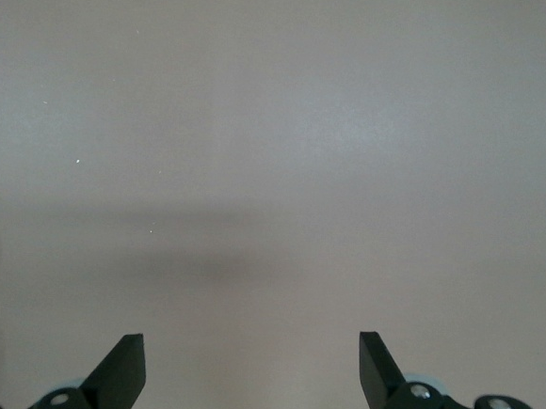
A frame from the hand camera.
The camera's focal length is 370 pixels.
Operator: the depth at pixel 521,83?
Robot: 549 mm
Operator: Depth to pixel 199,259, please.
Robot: 591 mm
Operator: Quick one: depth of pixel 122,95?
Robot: 563 mm
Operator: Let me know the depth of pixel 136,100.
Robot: 563 mm
